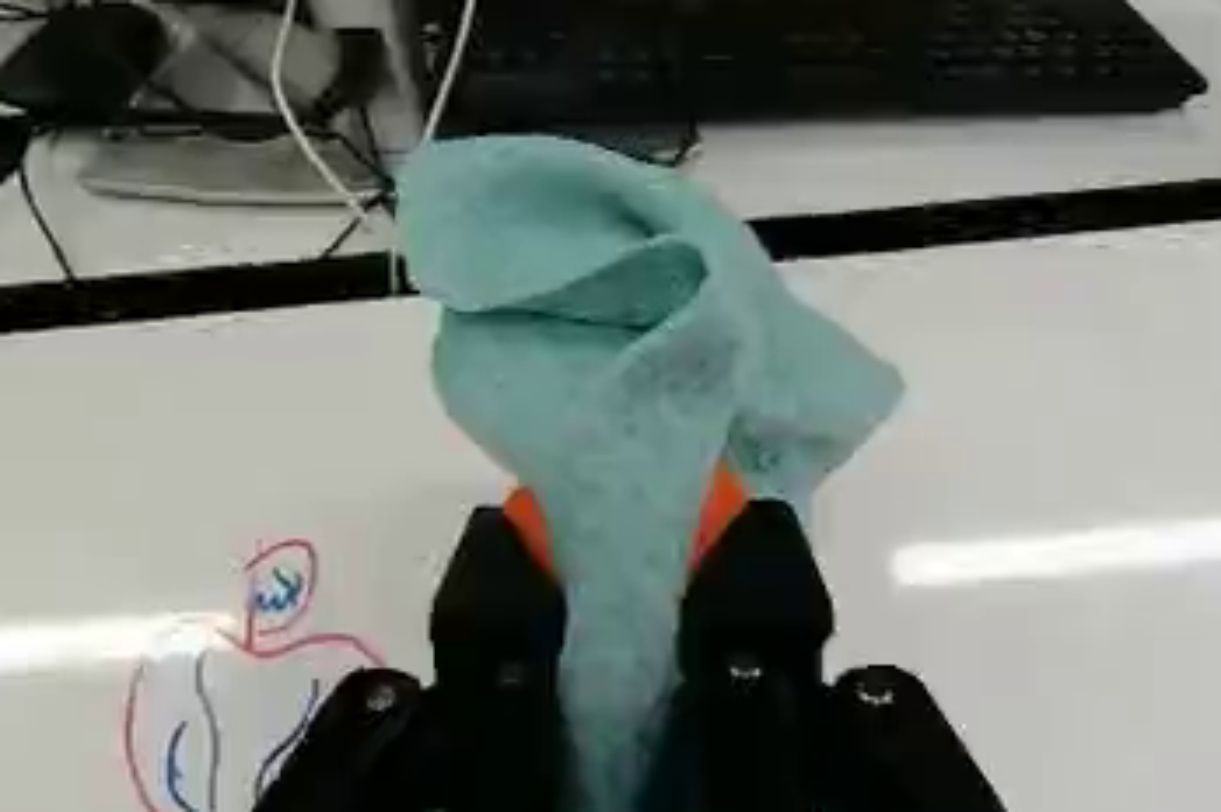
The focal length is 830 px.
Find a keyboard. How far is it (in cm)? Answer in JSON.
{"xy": [561, 57], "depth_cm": 46.9}
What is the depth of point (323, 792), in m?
0.108
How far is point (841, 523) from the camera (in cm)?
34.2
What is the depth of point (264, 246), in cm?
42.9
